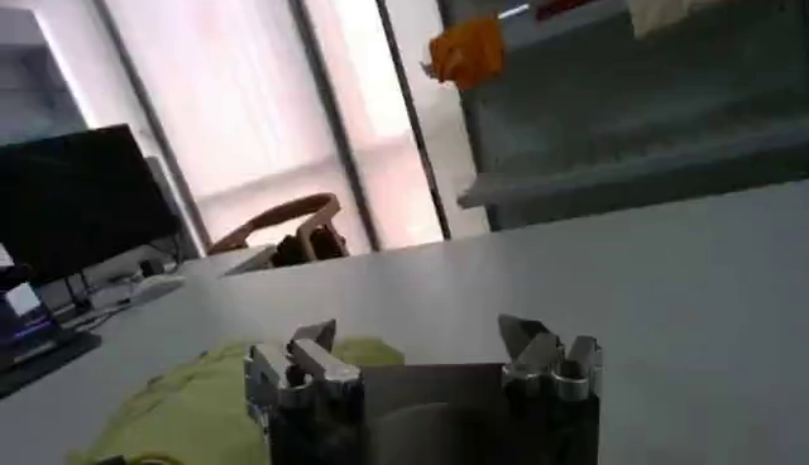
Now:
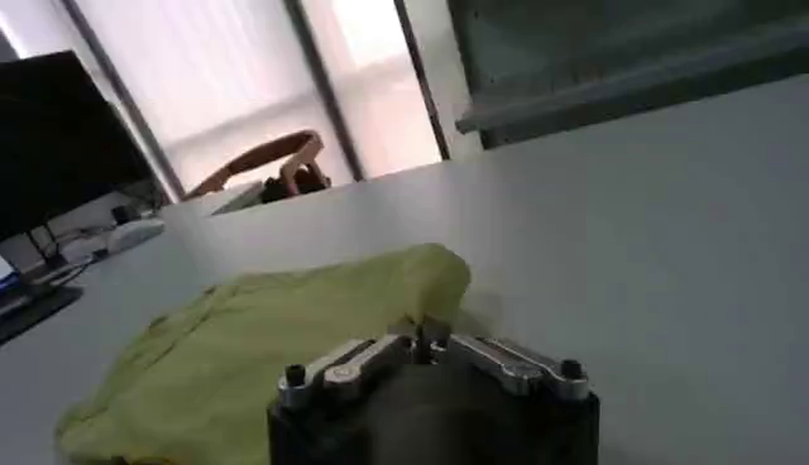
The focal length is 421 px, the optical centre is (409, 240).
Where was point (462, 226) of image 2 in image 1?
[421, 312]
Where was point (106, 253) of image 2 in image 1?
[129, 304]
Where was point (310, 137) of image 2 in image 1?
[329, 199]
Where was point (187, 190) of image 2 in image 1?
[213, 241]
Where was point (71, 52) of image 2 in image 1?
[126, 125]
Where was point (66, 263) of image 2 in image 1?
[93, 309]
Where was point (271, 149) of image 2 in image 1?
[292, 208]
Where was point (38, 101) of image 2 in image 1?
[92, 166]
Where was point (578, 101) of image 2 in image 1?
[569, 187]
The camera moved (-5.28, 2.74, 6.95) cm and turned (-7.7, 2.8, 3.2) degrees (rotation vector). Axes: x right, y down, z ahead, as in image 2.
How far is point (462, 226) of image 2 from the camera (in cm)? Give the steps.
In image 1: (421, 312)
Lens distortion: small
With the camera's turn undone = (421, 312) rotated by (7.7, -2.8, -3.2) degrees = (403, 255)
Parallax in x = 403 - 462 = -59 px
Pixels from centre = 403 - 409 = -6 px
Depth = (focal length * move right - pixels from centre * move ahead) / parallax = (421 * (-5.28) - (-6) * 6.95) / (-59) = (-2222.88 - (-41.7)) / (-59) = -2181.18 / (-59) = 37.0 cm
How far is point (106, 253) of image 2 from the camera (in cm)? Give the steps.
In image 1: (129, 304)
Lens distortion: small
With the camera's turn undone = (129, 304) rotated by (7.7, -2.8, -3.2) degrees = (105, 265)
Parallax in y = 265 - 253 = 12 px
Pixels from centre = 265 - 240 = 25 px
Depth = (focal length * move down - pixels from centre * move ahead) / parallax = (421 * 2.74 - 25 * 6.95) / 12 = (1153.54 - 173.75) / 12 = 979.79 / 12 = 81.6 cm
